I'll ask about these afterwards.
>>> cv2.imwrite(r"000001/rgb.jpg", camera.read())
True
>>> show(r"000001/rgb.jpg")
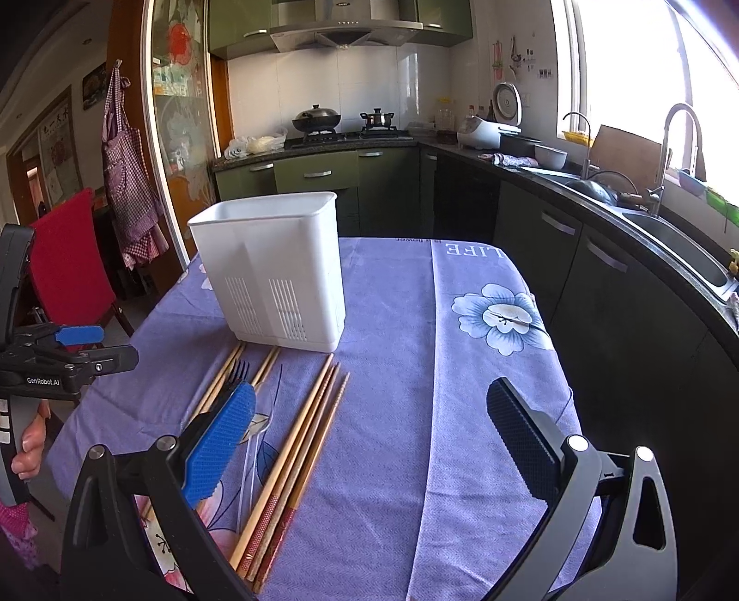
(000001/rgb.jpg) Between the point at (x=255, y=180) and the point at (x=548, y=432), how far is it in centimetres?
178 centimetres.
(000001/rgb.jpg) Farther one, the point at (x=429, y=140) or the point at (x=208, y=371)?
The point at (x=429, y=140).
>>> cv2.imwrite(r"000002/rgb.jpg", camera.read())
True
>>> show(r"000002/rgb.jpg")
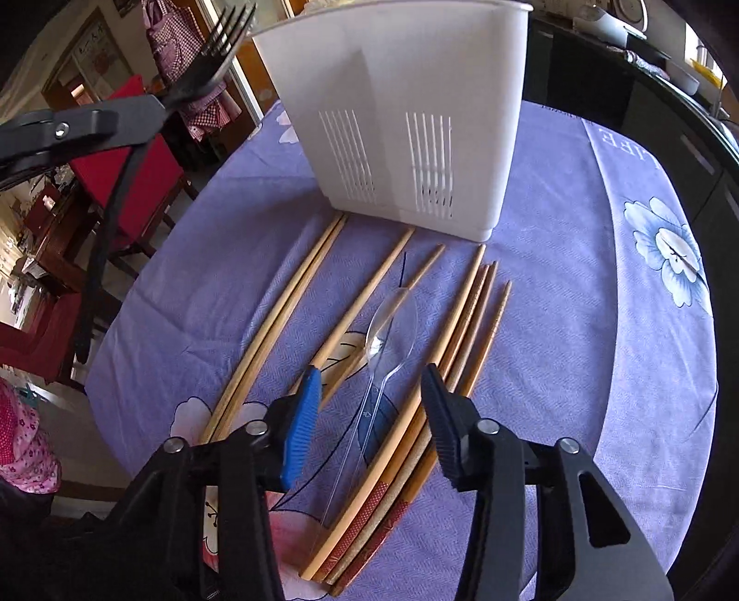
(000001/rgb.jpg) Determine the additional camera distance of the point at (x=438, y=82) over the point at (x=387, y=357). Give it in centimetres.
141 centimetres.
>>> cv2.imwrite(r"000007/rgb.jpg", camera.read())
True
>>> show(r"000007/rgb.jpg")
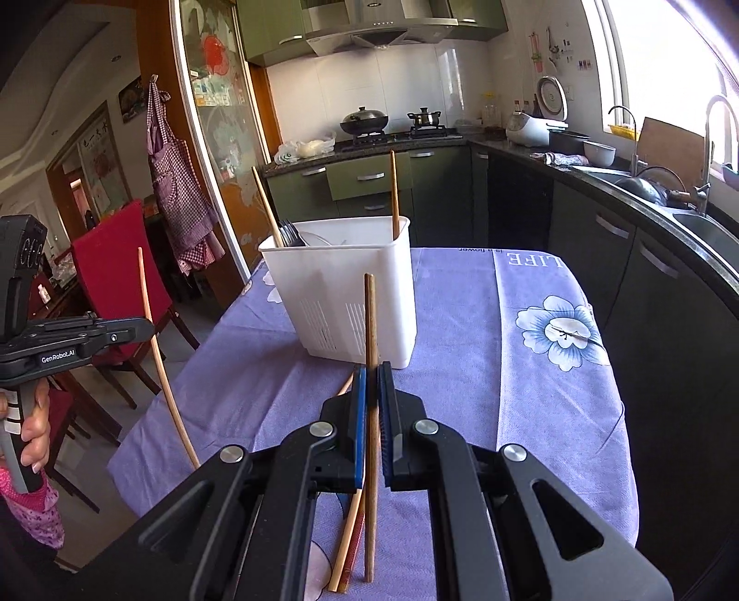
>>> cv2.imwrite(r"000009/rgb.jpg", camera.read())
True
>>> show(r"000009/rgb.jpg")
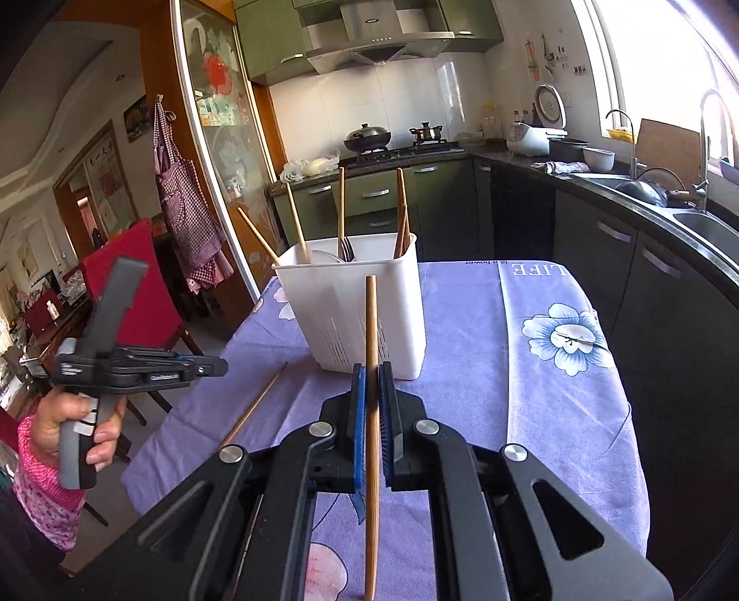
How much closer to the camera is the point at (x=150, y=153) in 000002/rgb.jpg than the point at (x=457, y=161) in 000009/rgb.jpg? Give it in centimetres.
70 centimetres.
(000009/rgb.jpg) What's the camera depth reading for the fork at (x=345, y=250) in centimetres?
30 centimetres.
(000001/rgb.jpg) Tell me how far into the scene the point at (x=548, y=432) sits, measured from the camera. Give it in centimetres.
7 centimetres.
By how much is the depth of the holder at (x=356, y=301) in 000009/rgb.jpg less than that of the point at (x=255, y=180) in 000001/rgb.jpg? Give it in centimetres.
123 centimetres.
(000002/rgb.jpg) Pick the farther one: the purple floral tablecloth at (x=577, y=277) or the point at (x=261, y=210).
The point at (x=261, y=210).
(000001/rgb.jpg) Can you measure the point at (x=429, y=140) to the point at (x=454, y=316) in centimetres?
165 centimetres.
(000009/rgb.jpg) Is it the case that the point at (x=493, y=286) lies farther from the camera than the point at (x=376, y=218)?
No.
